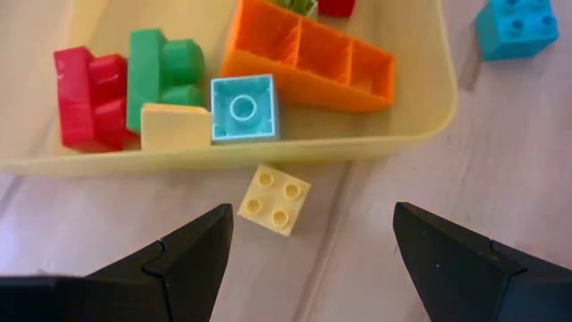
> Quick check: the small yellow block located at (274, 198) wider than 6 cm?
No
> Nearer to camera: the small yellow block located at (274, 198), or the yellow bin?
small yellow block
